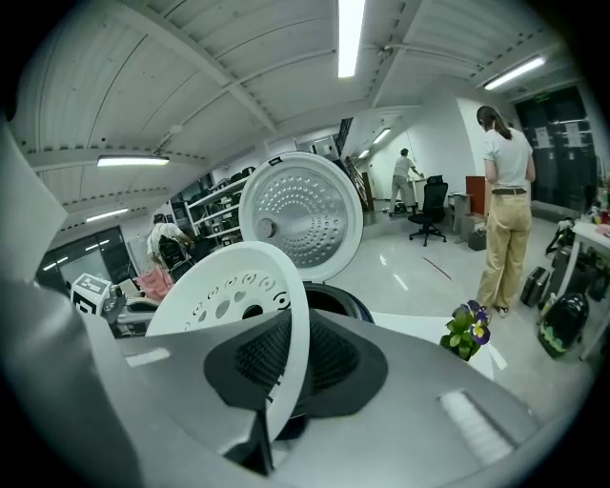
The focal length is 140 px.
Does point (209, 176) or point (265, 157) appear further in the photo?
point (209, 176)

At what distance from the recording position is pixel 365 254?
235.7 centimetres

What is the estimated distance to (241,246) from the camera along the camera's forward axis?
154 millimetres

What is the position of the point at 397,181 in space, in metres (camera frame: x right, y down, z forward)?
(2.192, -1.329, 2.811)

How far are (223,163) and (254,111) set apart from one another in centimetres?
183.9

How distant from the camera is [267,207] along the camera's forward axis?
30.2cm

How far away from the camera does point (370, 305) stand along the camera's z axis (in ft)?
4.426

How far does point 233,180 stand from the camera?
8.881ft

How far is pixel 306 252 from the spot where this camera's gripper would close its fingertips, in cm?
19.2

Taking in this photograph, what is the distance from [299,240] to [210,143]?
11.269 ft

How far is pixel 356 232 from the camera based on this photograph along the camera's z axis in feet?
0.785

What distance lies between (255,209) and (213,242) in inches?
146.85

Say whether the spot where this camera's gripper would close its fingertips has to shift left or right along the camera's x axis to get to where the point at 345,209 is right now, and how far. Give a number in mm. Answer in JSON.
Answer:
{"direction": "right", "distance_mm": 82}

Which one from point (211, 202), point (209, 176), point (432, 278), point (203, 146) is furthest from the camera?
point (209, 176)

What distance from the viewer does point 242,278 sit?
0.518 feet

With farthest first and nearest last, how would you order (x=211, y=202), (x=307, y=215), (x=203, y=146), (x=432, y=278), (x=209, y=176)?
(x=209, y=176), (x=211, y=202), (x=203, y=146), (x=432, y=278), (x=307, y=215)

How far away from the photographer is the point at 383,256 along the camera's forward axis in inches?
82.52

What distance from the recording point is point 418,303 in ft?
3.667

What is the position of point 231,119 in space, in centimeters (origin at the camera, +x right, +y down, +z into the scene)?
(-121.5, -206.0, 189.5)

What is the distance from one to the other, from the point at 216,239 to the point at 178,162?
199.8 centimetres

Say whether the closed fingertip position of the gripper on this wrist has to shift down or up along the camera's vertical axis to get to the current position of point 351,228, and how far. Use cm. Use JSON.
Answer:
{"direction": "up", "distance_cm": 7.3}

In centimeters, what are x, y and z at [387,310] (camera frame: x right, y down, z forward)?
(84.2, 69.8, 121.7)

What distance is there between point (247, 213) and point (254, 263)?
20.4cm

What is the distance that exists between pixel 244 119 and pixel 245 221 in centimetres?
285.6

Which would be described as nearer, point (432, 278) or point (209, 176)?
point (432, 278)

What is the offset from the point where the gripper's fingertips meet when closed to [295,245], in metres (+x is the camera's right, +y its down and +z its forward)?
(-0.006, -0.041, 0.195)

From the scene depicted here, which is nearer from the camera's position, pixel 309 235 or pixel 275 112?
pixel 309 235
